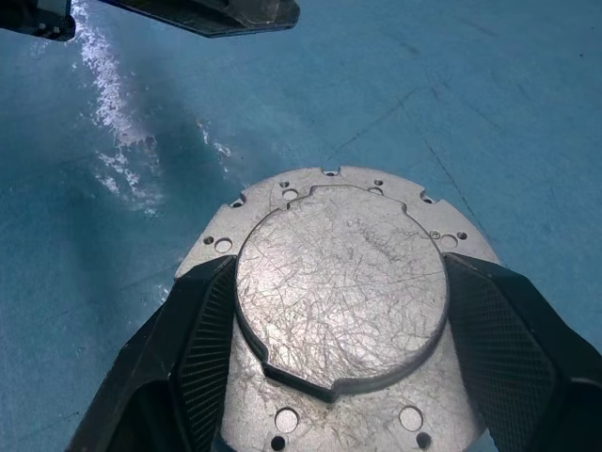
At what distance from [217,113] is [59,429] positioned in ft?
0.48

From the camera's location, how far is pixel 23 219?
0.499 ft

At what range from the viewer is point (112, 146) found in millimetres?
175

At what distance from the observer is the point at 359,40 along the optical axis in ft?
0.77

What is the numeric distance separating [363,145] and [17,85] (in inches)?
7.27

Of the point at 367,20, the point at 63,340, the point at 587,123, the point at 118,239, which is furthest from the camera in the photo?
the point at 367,20

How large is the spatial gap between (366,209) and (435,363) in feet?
0.14

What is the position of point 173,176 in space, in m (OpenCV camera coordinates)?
(-0.056, -0.024, 0.168)

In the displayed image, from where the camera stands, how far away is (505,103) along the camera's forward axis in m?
0.21

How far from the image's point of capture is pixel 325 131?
0.620 feet

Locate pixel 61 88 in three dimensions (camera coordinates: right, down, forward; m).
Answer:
(-0.125, -0.075, 0.195)

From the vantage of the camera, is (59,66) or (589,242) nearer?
(589,242)

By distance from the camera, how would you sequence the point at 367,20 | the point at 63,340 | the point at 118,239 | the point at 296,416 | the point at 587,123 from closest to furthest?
1. the point at 296,416
2. the point at 63,340
3. the point at 118,239
4. the point at 587,123
5. the point at 367,20

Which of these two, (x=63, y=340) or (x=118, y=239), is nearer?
(x=63, y=340)

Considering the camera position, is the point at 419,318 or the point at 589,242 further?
the point at 589,242

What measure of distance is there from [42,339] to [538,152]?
0.23 metres

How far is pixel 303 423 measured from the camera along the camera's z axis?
3.07 inches

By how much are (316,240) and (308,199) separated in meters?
0.01

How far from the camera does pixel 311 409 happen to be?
79mm

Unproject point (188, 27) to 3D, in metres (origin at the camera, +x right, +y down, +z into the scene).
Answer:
(-0.036, -0.067, 0.122)

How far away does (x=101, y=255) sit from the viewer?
5.71 inches

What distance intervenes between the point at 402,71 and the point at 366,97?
3.5 cm

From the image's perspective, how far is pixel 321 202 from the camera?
110mm
